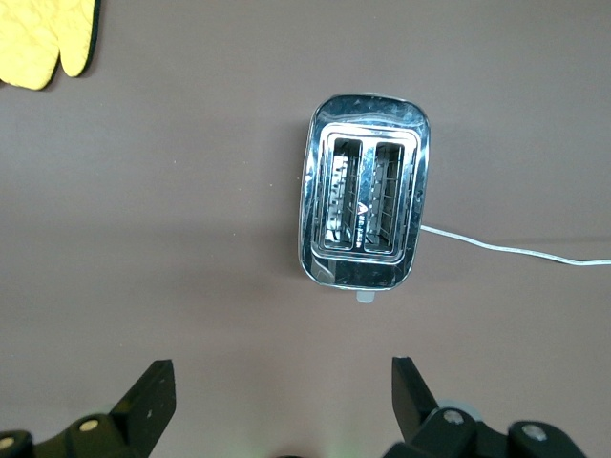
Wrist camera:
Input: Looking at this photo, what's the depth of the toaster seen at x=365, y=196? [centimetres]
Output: About 46.7 centimetres
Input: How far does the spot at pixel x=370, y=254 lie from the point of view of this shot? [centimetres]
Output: About 47.7 centimetres
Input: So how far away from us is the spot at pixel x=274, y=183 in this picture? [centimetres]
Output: About 64.6 centimetres
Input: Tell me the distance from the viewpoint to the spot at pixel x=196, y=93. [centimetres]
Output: About 62.8 centimetres
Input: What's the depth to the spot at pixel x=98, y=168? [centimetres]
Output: About 64.7 centimetres
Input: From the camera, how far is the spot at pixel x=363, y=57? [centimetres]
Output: About 61.5 centimetres
